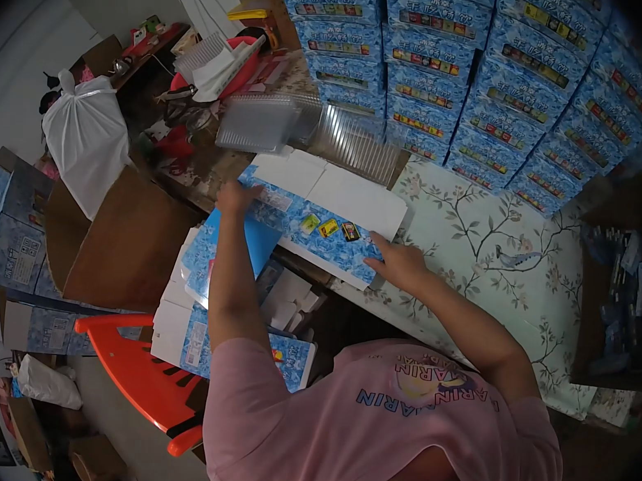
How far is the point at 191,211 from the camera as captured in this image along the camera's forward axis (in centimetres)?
71.6

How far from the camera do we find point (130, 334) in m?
1.10

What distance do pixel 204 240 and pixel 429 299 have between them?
19.12 inches

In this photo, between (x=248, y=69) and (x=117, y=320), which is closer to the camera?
(x=117, y=320)

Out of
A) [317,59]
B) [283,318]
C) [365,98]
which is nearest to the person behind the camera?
[317,59]

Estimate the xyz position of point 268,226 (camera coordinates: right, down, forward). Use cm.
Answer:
(-11.1, -2.9, 52.7)

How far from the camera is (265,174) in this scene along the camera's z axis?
0.57 metres

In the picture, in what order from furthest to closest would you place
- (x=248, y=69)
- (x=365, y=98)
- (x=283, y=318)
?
(x=248, y=69) > (x=283, y=318) > (x=365, y=98)

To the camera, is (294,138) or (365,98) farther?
(294,138)

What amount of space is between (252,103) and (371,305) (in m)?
0.59

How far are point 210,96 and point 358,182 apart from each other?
19.15 inches

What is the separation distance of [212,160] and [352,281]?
525 mm

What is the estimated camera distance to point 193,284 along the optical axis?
51.2cm

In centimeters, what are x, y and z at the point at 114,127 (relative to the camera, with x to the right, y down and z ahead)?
(-50.4, -28.8, 41.9)

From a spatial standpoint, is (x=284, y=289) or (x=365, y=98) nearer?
(x=365, y=98)

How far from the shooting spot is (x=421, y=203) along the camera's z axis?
0.55 m

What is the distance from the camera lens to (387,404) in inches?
8.60

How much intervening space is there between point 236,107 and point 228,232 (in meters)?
0.41

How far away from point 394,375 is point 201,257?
0.47 metres

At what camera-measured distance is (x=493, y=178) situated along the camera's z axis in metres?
0.47

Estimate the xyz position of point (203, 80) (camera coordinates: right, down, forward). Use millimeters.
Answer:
(-352, -496, 602)

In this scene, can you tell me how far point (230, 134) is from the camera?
62.2 centimetres

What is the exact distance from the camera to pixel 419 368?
0.928 ft
